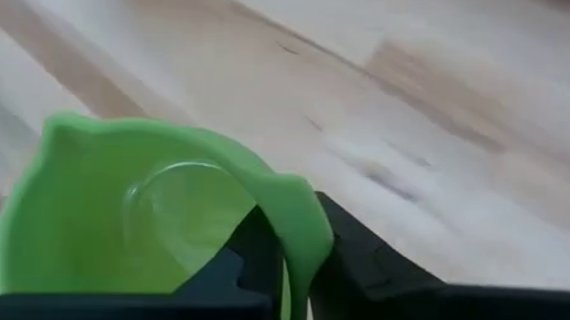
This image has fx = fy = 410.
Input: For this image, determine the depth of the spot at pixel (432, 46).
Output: Estimated at 24.7 cm.
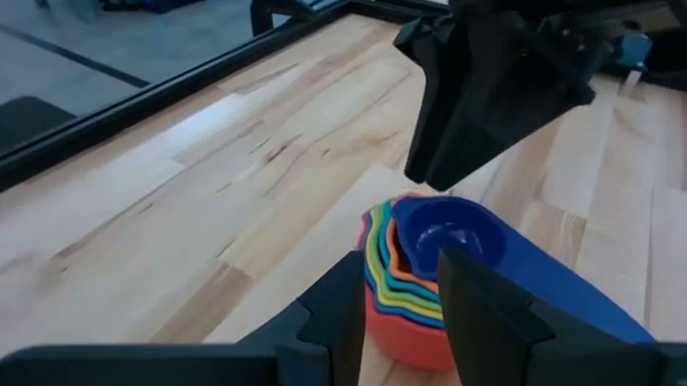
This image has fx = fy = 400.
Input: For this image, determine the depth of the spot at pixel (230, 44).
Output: Estimated at 283.2 cm.
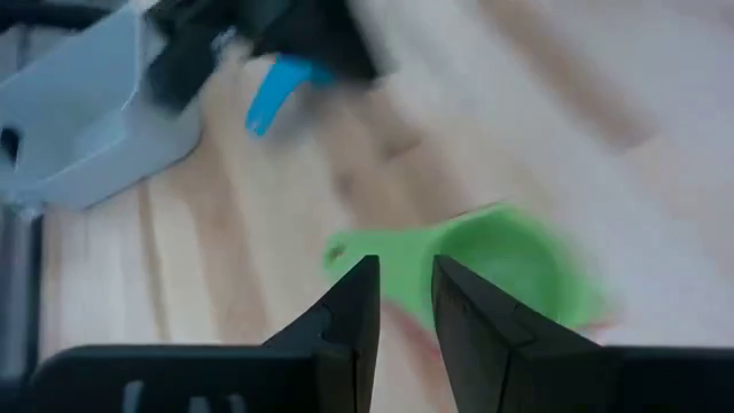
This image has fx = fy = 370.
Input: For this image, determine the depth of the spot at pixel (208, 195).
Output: Estimated at 34.9 cm.
